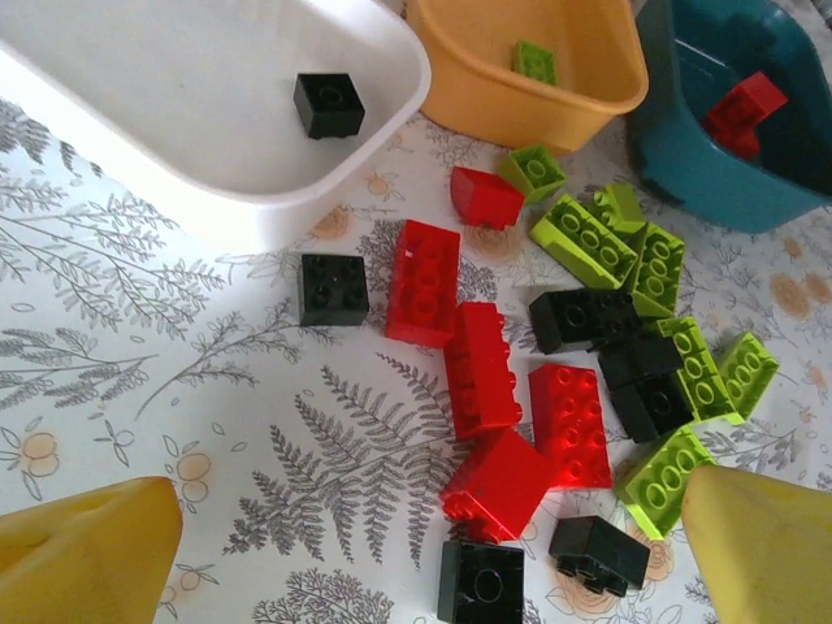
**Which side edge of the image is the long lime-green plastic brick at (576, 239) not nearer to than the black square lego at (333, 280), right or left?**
left

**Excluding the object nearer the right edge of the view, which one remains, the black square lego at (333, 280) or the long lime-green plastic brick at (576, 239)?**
the black square lego

